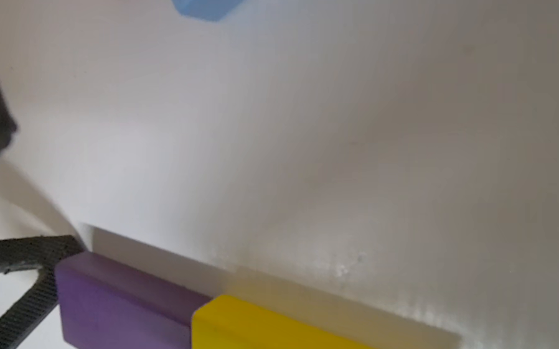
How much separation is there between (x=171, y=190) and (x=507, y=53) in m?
0.080

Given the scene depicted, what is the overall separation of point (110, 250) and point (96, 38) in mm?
60

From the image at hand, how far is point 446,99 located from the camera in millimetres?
81

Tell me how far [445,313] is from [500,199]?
0.024m

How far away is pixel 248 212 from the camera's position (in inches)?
4.11

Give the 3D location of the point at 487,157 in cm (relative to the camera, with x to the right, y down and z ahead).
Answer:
(3.7, -0.2, 8.0)

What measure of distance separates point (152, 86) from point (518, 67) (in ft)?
0.264

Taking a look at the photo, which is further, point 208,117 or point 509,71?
point 208,117

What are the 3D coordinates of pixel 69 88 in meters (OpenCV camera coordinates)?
(-0.064, -0.024, 0.126)

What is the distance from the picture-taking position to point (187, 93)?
4.17 inches

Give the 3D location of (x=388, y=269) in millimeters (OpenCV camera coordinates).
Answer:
(23, 20, 91)

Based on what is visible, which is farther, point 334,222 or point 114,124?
point 114,124

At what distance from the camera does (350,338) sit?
0.098 meters

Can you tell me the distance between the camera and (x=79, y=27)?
0.390ft

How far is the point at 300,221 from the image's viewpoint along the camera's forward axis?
99 millimetres

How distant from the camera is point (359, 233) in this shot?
93 millimetres

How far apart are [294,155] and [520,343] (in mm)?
57

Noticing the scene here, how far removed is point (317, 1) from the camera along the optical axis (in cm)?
8.8

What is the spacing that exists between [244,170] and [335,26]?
36 millimetres

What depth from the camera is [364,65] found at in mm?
86

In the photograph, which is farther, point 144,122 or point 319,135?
point 144,122
